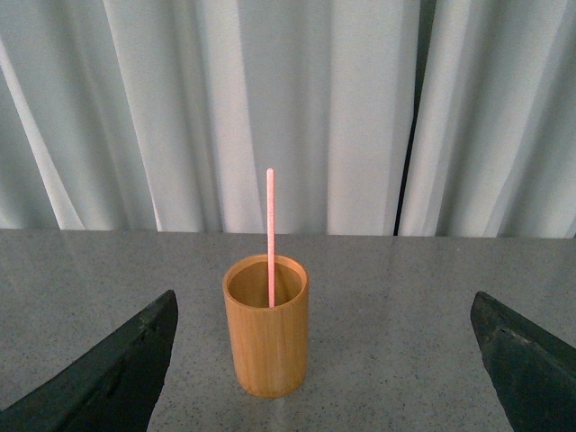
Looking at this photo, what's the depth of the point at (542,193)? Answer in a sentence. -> The point at (542,193) appears at a camera distance of 62.2 cm.
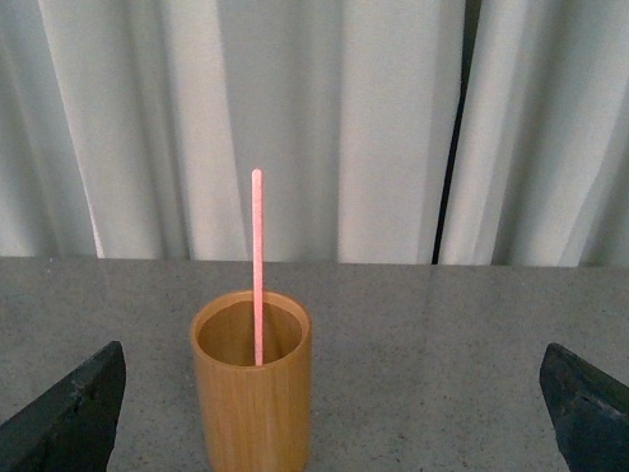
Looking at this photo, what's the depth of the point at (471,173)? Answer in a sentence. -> The point at (471,173) appears at a camera distance of 59.4 cm.
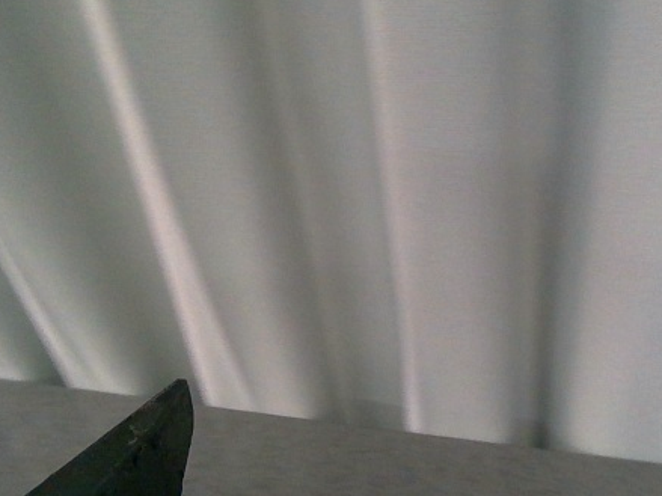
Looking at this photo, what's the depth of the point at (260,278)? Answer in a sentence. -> The point at (260,278) appears at a camera distance of 46.3 cm.
